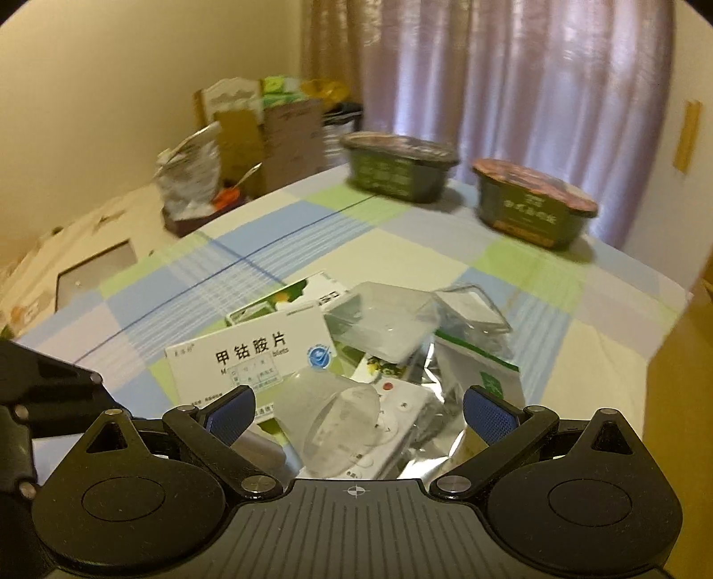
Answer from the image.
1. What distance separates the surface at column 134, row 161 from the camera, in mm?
Roughly 1241 millimeters from the viewpoint.
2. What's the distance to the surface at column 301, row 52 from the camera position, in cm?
Depth: 147.0 centimeters.
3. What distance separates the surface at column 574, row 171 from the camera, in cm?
Roughly 107.6 centimeters from the viewpoint.
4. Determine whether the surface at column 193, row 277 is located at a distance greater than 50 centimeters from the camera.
nope
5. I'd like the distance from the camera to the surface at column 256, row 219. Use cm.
Looks like 47.2 centimeters.
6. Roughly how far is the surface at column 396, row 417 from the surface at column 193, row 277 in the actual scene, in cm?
They're about 29.7 centimeters apart.
